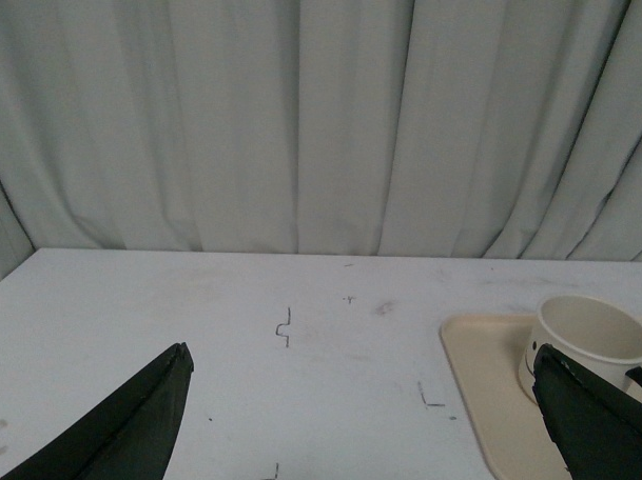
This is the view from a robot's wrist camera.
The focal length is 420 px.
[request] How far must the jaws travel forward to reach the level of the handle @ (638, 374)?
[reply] about 164 millimeters
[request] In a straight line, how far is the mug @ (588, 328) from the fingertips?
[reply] about 405 millimeters
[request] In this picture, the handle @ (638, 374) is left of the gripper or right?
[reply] right
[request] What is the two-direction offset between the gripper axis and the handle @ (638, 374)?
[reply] right: 249 millimeters, then down: 177 millimeters
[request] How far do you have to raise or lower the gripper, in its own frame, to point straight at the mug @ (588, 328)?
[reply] down: 195 millimeters
